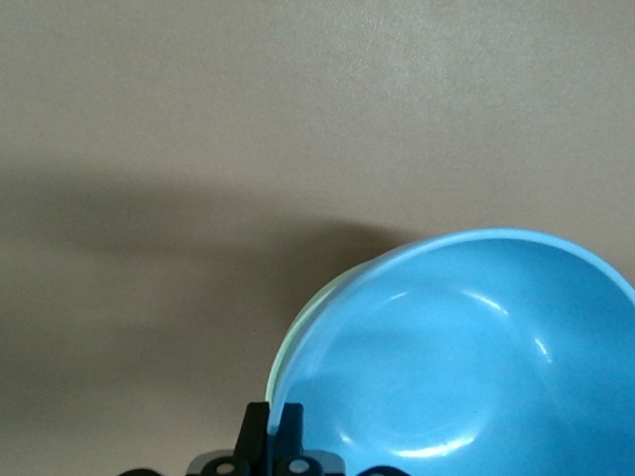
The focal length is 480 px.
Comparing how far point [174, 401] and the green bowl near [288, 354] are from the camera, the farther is point [174, 401].
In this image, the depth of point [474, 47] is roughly 22 centimetres.
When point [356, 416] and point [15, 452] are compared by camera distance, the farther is point [15, 452].
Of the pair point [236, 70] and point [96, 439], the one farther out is point [96, 439].
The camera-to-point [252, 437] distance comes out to 13 centimetres.
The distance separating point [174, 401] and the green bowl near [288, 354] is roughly 13 centimetres.
